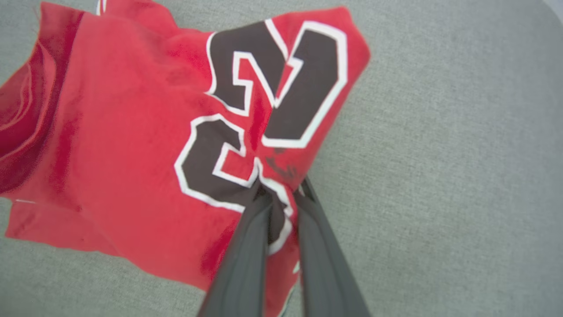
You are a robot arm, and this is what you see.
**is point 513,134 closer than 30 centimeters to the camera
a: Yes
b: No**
a: Yes

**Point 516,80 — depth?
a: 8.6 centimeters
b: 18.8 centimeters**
b: 18.8 centimeters

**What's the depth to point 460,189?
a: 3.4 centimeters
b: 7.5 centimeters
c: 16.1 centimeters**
c: 16.1 centimeters

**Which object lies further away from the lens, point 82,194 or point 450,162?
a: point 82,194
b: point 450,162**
b: point 450,162

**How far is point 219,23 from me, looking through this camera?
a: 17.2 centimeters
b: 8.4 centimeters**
a: 17.2 centimeters

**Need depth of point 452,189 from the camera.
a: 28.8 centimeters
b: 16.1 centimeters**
b: 16.1 centimeters

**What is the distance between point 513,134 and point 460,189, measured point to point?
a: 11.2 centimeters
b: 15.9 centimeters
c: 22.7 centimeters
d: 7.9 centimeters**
d: 7.9 centimeters

